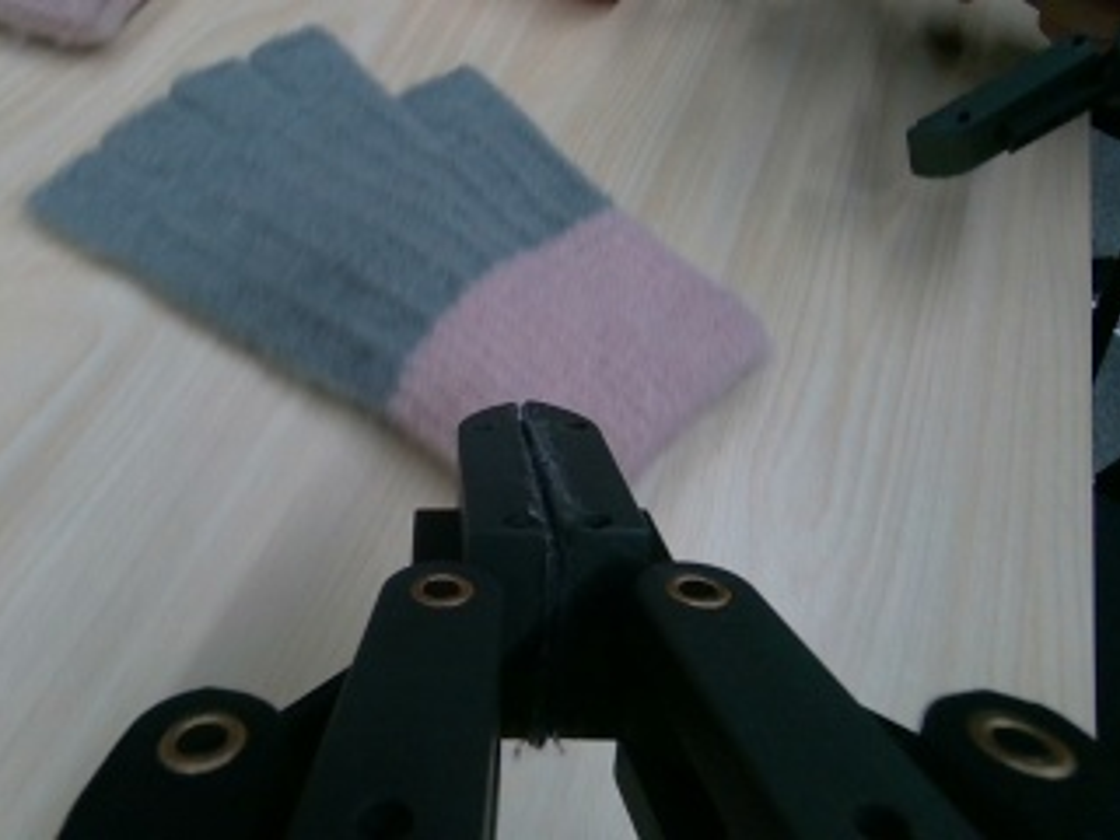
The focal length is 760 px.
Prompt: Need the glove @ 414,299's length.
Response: 163 millimetres

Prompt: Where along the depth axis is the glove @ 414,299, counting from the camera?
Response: 183 millimetres

